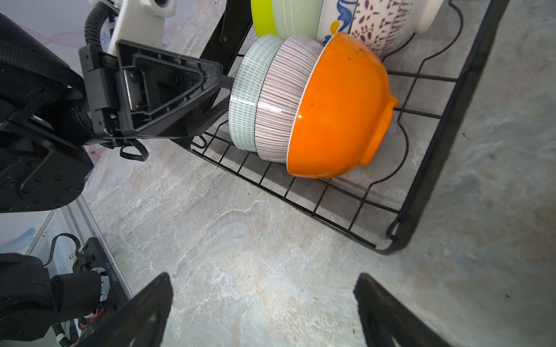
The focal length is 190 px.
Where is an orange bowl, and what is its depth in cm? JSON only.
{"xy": [344, 114], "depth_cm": 13.9}
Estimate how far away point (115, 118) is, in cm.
15.2
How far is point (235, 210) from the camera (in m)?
0.273
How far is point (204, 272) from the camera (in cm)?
26.9
